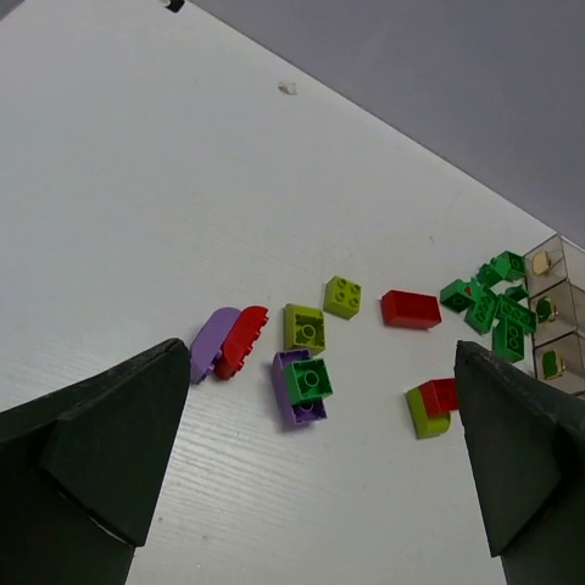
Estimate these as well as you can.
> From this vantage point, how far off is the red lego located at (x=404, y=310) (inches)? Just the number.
20.0
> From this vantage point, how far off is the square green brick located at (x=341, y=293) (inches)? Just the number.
18.7
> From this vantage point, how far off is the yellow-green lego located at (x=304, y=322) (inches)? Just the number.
17.5
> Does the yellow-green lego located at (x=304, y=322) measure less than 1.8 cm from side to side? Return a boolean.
false
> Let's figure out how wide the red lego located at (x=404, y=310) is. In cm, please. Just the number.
3.7
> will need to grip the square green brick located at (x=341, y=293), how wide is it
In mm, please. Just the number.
37
